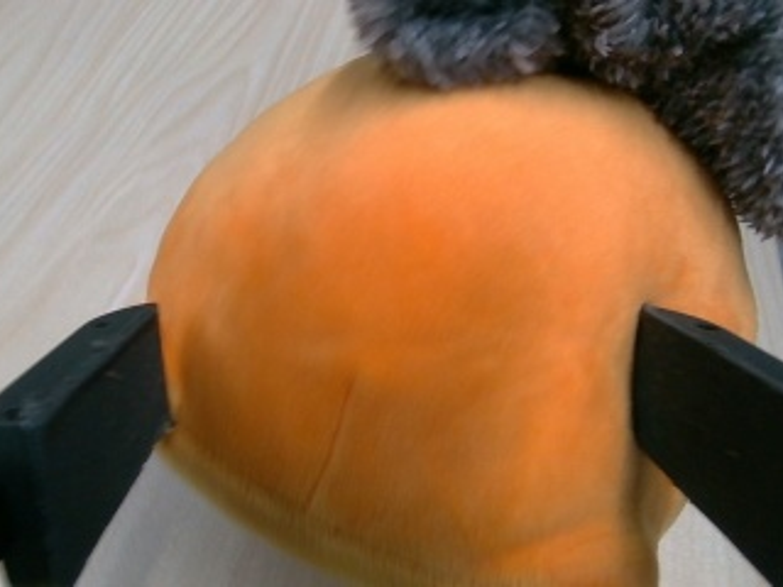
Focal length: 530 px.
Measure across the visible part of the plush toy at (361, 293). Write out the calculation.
Physical span ≈ 11.8 cm
Edge pixels: (150, 293), (749, 293)
Span in pixels = 749 − 150 = 599 px
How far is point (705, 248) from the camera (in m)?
0.090
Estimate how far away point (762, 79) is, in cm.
8.7
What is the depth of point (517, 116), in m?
0.092
